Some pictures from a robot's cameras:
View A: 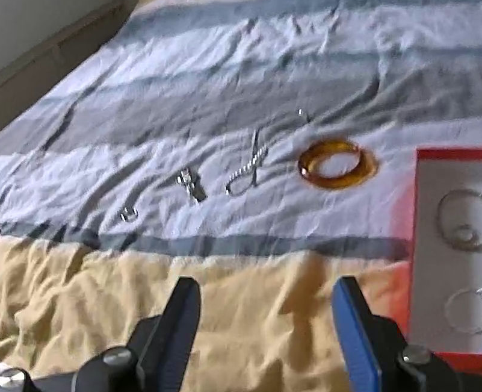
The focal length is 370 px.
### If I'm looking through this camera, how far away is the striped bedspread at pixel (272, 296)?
approximately 29 cm

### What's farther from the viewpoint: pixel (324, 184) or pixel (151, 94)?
pixel (151, 94)

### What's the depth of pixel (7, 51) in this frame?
approximately 136 cm

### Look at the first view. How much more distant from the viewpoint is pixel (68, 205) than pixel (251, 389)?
approximately 25 cm

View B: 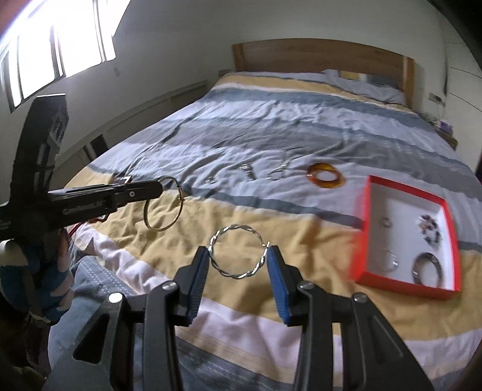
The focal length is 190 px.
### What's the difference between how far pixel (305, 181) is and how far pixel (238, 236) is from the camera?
approximately 8 cm

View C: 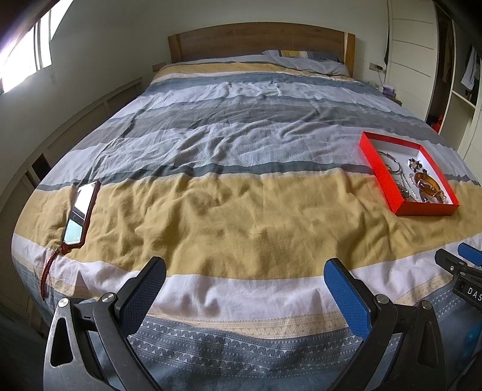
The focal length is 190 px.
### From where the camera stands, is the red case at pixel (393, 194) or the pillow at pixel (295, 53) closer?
the red case

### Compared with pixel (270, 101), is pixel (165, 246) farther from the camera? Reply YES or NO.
NO

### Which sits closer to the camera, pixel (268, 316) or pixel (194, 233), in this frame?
pixel (268, 316)

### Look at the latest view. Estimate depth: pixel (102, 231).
approximately 24 cm

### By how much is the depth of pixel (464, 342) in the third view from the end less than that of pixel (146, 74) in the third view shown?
127 cm

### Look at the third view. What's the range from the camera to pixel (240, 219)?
approximately 23 cm

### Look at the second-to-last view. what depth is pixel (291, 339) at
approximately 16 cm

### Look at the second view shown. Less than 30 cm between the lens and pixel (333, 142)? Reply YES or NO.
NO

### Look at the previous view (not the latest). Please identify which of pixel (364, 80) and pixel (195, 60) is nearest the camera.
pixel (364, 80)

